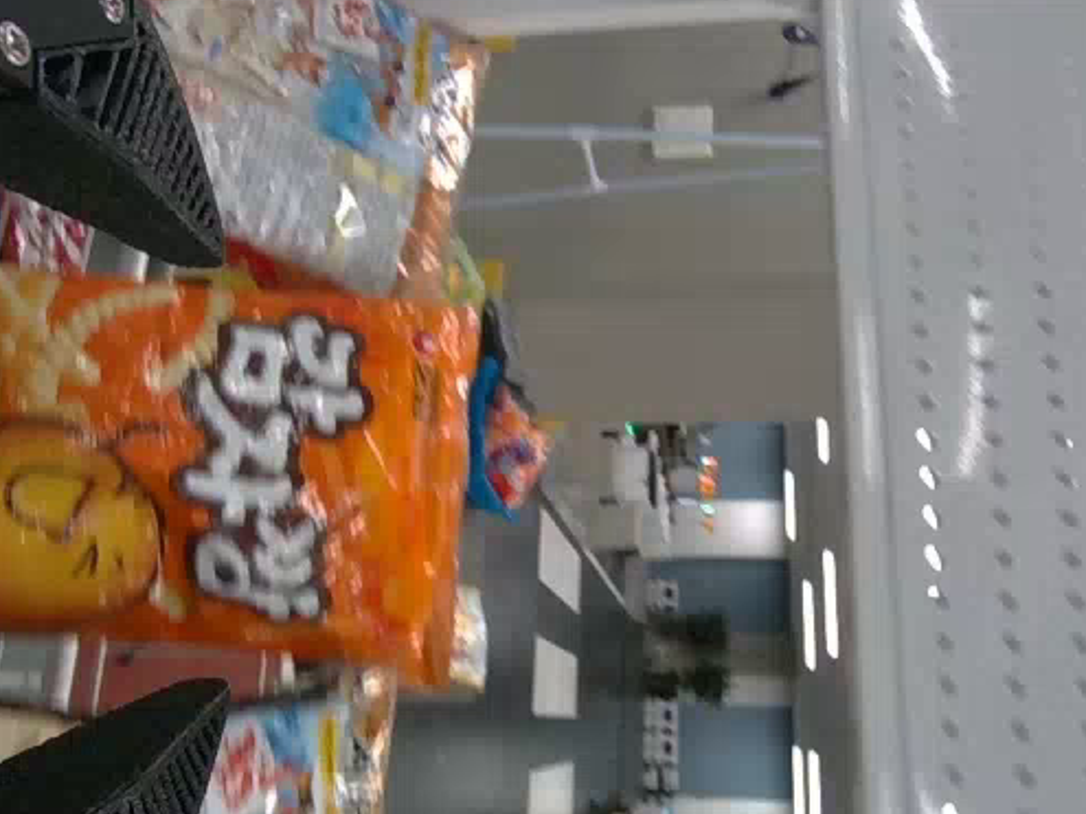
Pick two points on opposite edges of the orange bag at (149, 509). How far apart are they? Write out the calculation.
True size: about 13.2 cm
Edge pixels: (137, 640), (170, 286)
Apparent size = sqrt((170 - 137)^2 + (640 - 286)^2) = 356 px
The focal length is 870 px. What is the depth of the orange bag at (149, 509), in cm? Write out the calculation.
Distance from the camera = focal length * true size / apparent size = 870 * 13.2 / 356 = 32.3 cm
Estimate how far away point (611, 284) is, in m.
1.72
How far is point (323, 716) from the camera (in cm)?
30.6
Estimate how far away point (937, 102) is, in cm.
38.1
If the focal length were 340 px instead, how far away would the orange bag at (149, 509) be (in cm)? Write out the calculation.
Distance from the camera = focal length * true size / apparent size = 340 * 13.2 / 356 = 12.6 cm
